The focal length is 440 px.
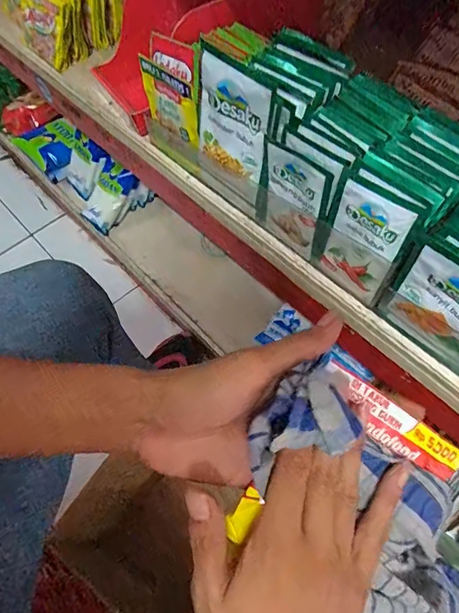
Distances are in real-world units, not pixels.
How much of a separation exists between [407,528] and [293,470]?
0.10 meters

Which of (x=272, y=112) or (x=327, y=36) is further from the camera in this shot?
(x=327, y=36)

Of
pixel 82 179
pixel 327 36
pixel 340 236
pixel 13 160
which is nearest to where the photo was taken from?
pixel 340 236

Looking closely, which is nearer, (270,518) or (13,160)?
(270,518)

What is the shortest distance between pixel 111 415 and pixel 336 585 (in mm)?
156

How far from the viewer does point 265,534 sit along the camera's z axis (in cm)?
23.9

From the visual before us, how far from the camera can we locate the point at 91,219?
0.94 meters

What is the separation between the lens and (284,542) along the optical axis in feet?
0.78

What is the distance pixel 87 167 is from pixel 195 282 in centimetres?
39.6

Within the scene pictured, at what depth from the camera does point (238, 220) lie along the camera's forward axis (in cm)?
41.8

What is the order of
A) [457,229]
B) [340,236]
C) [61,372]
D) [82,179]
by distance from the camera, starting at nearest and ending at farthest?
[61,372] → [457,229] → [340,236] → [82,179]

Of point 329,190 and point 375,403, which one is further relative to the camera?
point 329,190

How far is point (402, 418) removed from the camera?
0.927 feet

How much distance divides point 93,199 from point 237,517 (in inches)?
32.58

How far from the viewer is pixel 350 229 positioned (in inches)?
12.94

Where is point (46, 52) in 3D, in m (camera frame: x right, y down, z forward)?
(-0.235, -0.326, 0.560)

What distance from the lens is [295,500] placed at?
9.51 inches

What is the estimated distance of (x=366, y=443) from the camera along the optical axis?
268 mm

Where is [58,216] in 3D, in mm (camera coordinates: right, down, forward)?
(-426, -223, 1084)

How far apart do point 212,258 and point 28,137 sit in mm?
556

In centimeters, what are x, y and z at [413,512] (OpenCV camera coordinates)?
(11.6, 12.9, 27.4)

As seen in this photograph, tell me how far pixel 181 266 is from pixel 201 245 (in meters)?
0.06

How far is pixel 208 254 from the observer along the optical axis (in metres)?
0.90
